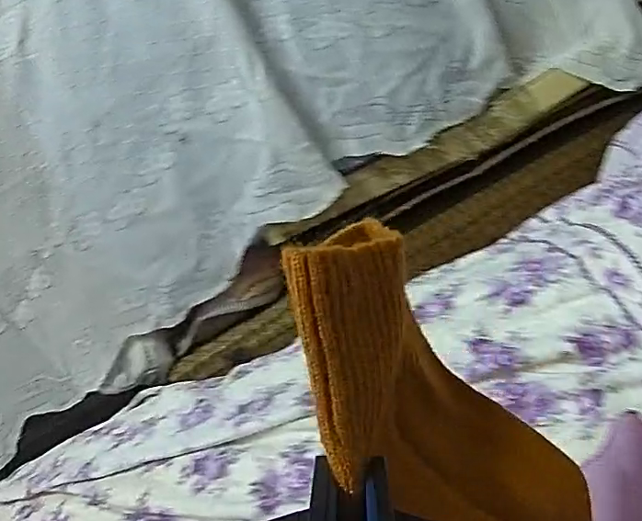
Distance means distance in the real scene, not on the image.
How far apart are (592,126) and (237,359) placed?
19.64 inches

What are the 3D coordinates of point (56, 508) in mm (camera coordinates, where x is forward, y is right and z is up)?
(513, -286, -254)

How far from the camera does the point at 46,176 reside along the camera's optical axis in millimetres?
623

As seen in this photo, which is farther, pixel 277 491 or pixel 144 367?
pixel 144 367

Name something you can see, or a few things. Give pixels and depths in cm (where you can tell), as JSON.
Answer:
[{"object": "white lace cover", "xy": [71, 73]}, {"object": "floral purple-and-white cloth", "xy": [530, 294], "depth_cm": 37.7}]

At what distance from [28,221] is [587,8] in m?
0.731

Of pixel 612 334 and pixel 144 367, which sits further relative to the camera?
pixel 144 367

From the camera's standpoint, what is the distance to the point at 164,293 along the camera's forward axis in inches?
25.65

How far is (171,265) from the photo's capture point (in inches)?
25.17

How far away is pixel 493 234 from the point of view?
1.964 feet

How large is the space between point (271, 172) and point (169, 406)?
10.31 inches

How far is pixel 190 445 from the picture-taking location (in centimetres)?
45.9

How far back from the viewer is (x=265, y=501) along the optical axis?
0.367 m

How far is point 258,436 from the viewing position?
42.6 centimetres

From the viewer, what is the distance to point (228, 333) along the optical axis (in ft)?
2.224

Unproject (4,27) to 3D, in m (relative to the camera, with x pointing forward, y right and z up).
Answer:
(0.586, -0.394, 0.302)

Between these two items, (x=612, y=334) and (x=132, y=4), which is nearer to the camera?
(x=612, y=334)

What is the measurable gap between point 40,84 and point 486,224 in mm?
544
